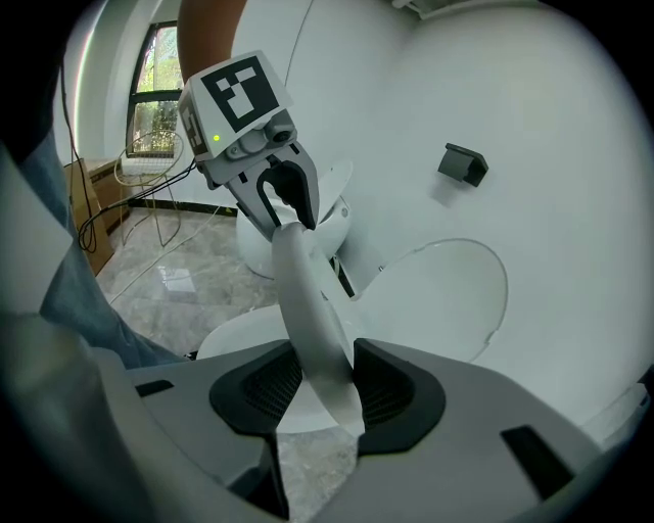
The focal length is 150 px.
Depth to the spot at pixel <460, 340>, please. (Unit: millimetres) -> roughly 275 millimetres
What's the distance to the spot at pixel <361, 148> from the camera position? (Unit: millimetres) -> roughly 1144 millimetres
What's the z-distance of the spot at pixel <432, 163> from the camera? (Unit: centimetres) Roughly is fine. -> roughly 61 centimetres
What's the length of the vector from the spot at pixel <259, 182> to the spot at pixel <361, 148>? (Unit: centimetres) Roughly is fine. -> roughly 142 centimetres
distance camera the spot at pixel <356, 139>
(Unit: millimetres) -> roughly 1187 millimetres
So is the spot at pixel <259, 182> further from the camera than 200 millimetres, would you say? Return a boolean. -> false
